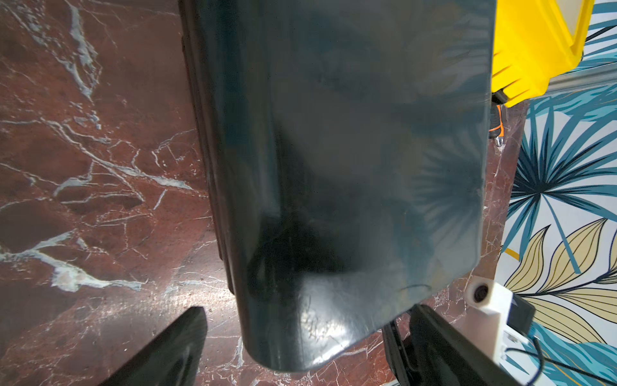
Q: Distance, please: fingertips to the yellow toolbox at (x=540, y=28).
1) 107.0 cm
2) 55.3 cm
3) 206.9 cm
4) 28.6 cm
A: 4)
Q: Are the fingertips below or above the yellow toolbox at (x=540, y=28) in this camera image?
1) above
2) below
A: 2)
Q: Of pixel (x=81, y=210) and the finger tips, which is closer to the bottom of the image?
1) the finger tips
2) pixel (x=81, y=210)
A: 1)
